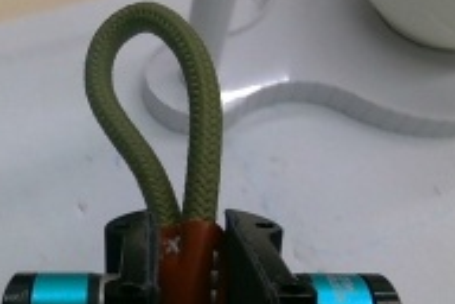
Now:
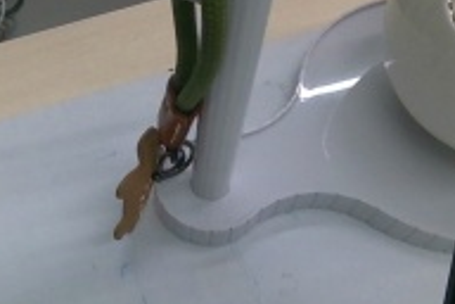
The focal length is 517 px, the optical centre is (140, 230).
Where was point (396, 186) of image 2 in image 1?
[369, 75]
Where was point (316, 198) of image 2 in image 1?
[297, 89]
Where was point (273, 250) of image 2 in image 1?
[260, 138]
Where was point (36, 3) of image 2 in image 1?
out of view
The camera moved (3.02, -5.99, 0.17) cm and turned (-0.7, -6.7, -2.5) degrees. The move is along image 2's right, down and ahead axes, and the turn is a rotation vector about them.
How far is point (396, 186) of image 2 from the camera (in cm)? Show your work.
Same point in image 1: (369, 75)
Lens distortion: small
With the camera's turn undone = (369, 75) rotated by (0.7, 6.7, 2.5) degrees = (454, 70)
Shift in y = 70 - 186 = -116 px
Pixels from centre = 70 - 230 = -160 px
Depth = (focal length × move down - pixels from centre × move ahead) / shift = (517 × (-5.99) - (-160) × 0.17) / (-116) = (-3096.83 - (-27.2)) / (-116) = -3069.63 / (-116) = 26.5 cm
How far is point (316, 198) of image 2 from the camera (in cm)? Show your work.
Same point in image 1: (297, 89)
Lens distortion: small
With the camera's turn undone = (297, 89) rotated by (0.7, 6.7, 2.5) degrees = (373, 84)
Shift in y = 84 - 198 = -114 px
Pixels from centre = 84 - 230 = -146 px
Depth = (focal length × move down - pixels from centre × move ahead) / shift = (517 × (-5.99) - (-146) × 0.17) / (-114) = (-3096.83 - (-24.82)) / (-114) = -3072.01 / (-114) = 26.9 cm
